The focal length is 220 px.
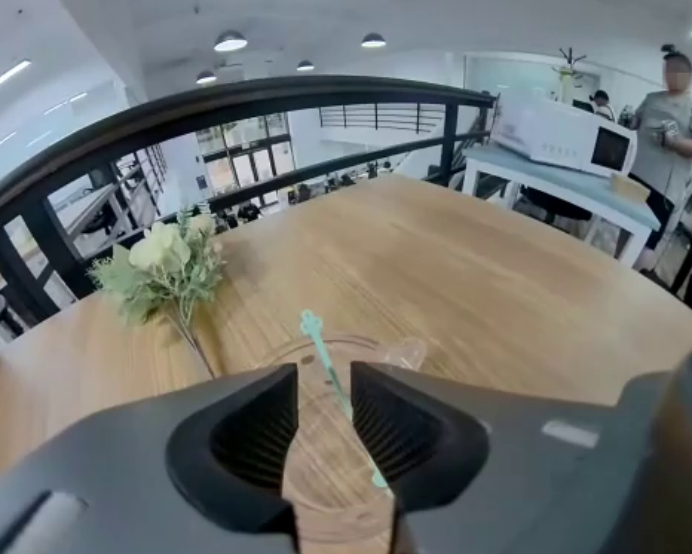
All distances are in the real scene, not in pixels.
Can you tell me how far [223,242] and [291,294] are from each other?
19.7 centimetres

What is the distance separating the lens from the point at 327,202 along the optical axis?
46.0cm

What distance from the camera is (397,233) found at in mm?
346

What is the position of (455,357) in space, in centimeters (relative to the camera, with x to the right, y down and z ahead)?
(9.9, 7.4, 19.1)

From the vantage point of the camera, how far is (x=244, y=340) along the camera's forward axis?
212 millimetres

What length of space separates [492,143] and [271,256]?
1263 mm

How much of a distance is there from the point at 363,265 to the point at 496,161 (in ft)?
2.946

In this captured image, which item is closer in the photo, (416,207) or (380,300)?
(380,300)

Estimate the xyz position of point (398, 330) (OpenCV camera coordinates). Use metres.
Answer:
(0.052, 0.053, 0.217)

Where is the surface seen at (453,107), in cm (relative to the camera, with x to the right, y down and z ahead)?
(50.3, -75.2, 81.0)

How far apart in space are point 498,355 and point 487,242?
0.199 meters

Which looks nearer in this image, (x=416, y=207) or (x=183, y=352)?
(x=183, y=352)

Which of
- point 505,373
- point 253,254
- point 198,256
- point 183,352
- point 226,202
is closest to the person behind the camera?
point 505,373

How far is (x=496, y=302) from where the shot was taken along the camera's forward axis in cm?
23.3

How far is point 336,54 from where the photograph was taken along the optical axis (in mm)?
4734

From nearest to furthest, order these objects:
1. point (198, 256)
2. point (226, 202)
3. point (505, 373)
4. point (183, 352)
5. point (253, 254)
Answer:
point (505, 373) < point (183, 352) < point (198, 256) < point (253, 254) < point (226, 202)

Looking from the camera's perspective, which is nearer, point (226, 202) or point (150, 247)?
point (150, 247)

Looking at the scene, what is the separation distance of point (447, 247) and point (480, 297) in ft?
0.332

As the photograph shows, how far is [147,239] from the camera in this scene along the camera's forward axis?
224mm

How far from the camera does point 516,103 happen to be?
68.7cm

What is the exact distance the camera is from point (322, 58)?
489.9cm

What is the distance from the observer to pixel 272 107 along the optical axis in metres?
0.409

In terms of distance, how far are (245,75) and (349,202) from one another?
6976 mm
